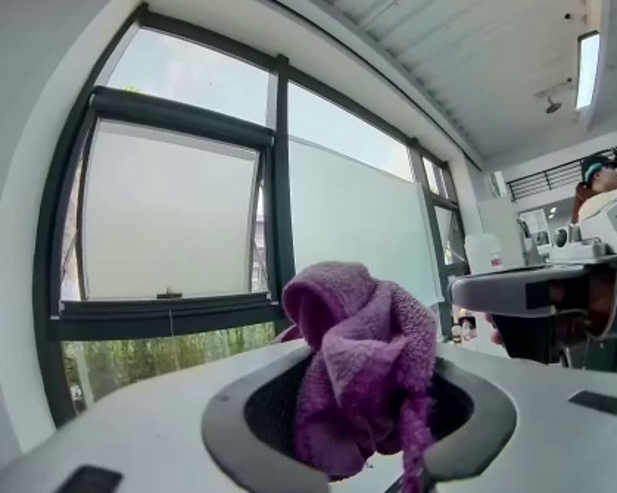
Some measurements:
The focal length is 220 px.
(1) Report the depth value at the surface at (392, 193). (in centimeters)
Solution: Maybe 167.1 centimeters.
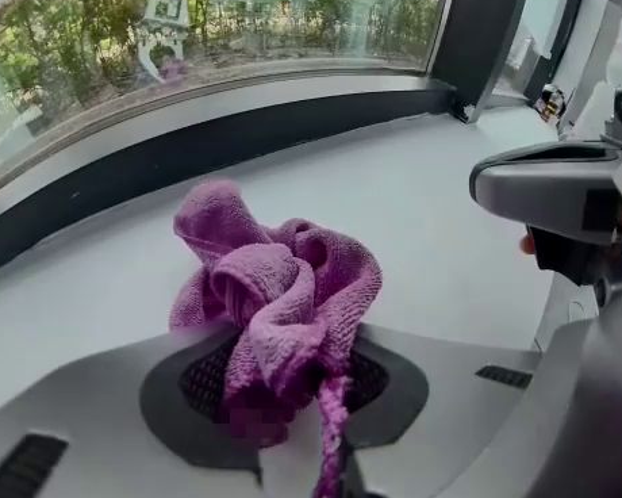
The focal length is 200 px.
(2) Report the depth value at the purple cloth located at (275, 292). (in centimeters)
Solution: Maybe 8.4 centimeters.
